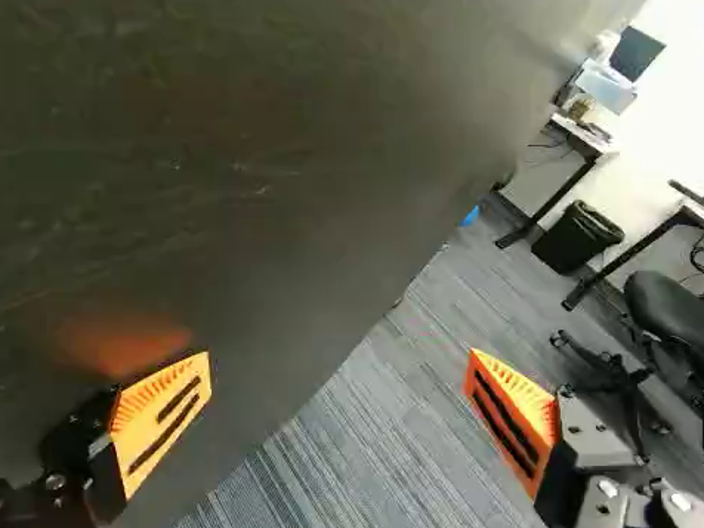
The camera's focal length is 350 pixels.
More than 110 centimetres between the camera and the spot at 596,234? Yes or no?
yes
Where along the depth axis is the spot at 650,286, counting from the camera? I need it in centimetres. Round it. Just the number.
145
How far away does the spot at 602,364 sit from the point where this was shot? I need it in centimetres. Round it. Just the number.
178
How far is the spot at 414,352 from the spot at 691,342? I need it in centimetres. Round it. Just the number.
94
